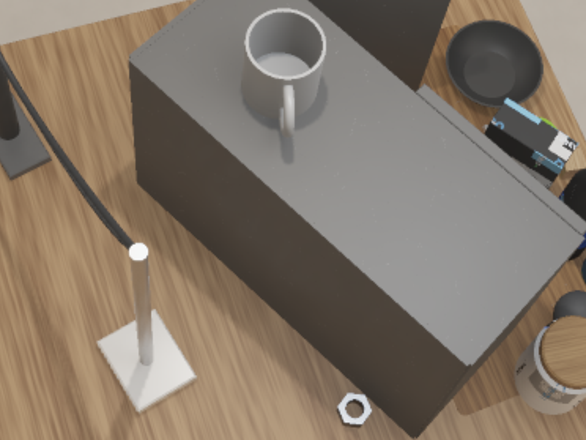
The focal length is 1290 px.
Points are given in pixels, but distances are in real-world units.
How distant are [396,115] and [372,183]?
7.6 cm

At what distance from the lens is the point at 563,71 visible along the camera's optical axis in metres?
2.408

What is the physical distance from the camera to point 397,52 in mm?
1475

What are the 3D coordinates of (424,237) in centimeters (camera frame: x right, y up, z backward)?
(12.1, -1.6, -118.6)

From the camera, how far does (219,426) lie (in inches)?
55.39

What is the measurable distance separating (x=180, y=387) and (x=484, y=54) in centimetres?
56.0

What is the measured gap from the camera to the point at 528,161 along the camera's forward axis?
4.577 ft

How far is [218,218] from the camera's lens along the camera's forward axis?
1.371 meters

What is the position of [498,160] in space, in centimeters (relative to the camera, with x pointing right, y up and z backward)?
(19.6, 5.7, -122.2)

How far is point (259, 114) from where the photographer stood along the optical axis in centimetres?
121.9

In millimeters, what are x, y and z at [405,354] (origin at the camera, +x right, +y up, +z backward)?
(108, -128, -1240)

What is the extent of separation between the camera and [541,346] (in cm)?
134.8

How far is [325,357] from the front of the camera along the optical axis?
1441 mm

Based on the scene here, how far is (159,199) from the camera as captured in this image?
148.0 centimetres
